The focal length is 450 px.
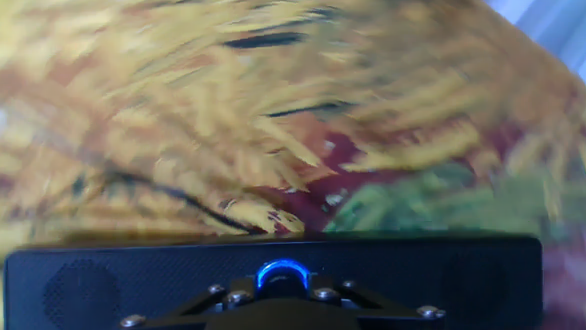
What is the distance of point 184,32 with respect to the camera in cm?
32.1

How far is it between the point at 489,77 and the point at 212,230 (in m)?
0.229

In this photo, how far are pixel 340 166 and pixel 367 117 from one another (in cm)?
4.1

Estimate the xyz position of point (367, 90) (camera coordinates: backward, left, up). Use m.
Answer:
(-0.326, -0.054, 0.054)

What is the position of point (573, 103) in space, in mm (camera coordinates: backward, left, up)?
(-336, -207, 45)

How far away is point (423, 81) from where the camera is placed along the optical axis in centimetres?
33.0

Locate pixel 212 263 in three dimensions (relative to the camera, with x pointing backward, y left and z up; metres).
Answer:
(-0.227, 0.040, -0.049)

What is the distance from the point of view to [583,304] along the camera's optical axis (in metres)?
0.320

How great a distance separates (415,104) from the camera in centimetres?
32.8

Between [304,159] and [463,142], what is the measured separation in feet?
0.380

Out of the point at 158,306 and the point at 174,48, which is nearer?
the point at 158,306

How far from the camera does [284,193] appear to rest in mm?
317

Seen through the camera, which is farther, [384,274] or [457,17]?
[457,17]

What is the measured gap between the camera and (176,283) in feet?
0.739

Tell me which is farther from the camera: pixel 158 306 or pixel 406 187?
pixel 406 187

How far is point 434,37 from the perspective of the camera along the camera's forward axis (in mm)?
333

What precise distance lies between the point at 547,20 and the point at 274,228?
0.257 meters

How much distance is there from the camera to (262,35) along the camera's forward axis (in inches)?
12.78

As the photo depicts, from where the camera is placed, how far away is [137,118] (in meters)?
0.314

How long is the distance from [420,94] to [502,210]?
10.1 cm

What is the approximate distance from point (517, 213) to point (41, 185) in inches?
13.00
